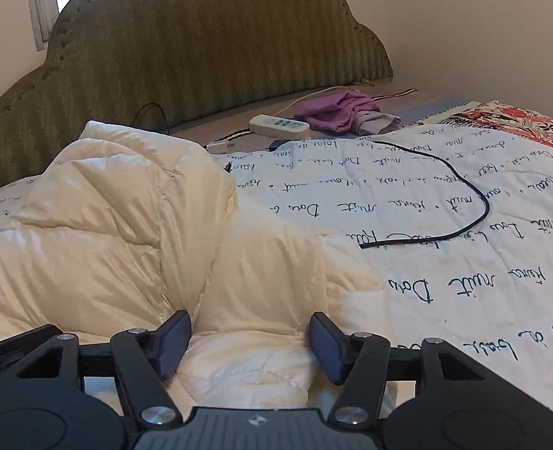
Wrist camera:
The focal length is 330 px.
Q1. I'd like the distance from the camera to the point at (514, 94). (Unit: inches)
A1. Looks like 52.1 in.

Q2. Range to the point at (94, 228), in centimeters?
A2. I'd estimate 15.5 cm.

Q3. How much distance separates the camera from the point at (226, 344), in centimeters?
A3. Roughly 12.6 cm from the viewpoint.

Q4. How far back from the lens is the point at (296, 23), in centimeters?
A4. The camera is 127.9 cm from the point at (296, 23).

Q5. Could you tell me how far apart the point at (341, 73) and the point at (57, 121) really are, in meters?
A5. Around 1.336 m, point to point.

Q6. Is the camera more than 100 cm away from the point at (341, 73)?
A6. Yes

